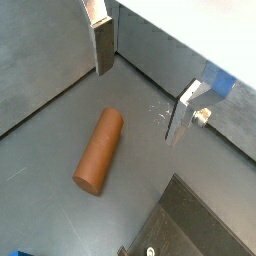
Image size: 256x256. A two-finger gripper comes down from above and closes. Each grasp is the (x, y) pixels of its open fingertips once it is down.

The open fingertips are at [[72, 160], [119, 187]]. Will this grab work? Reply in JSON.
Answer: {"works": true}

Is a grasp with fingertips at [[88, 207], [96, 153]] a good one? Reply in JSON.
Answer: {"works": false, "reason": "finger_hits_object"}

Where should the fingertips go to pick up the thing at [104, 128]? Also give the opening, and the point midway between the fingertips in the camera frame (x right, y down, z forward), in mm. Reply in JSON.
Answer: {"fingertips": [[86, 134], [120, 178]], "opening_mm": 86, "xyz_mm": [-37, 31, 253]}

